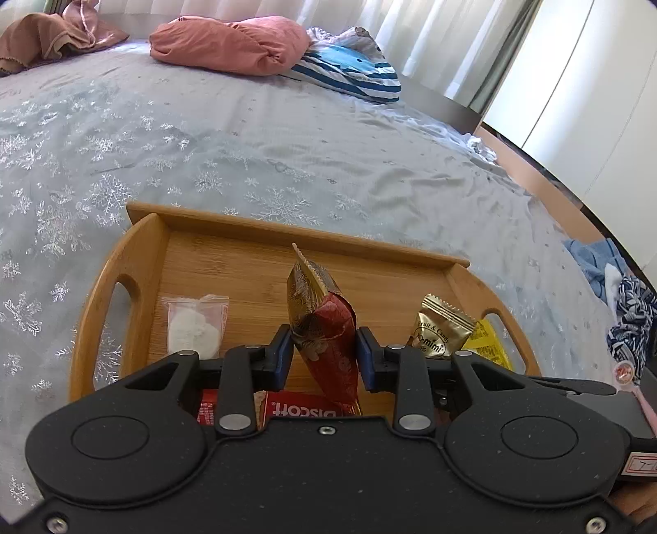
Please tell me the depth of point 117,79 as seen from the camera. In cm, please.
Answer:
48.5 centimeters
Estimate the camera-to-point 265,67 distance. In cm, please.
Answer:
74.8 centimeters
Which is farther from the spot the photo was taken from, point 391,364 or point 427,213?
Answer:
point 427,213
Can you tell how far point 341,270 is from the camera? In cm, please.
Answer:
27.9 centimeters
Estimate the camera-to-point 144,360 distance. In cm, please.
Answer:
15.0 centimeters
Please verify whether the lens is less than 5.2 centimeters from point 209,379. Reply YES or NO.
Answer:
NO
